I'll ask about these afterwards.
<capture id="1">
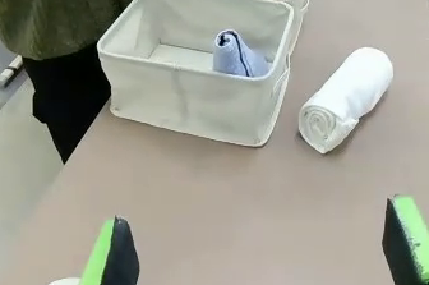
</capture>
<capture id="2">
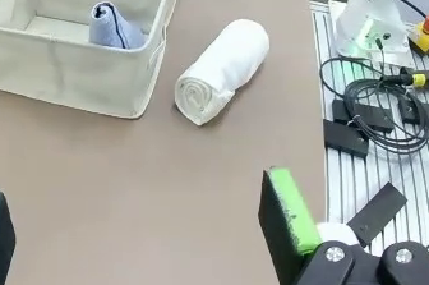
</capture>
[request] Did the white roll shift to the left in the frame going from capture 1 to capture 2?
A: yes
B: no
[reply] A: yes
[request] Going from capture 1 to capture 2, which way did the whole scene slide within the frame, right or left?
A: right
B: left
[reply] B: left
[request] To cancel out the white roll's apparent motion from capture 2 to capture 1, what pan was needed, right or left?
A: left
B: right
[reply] B: right
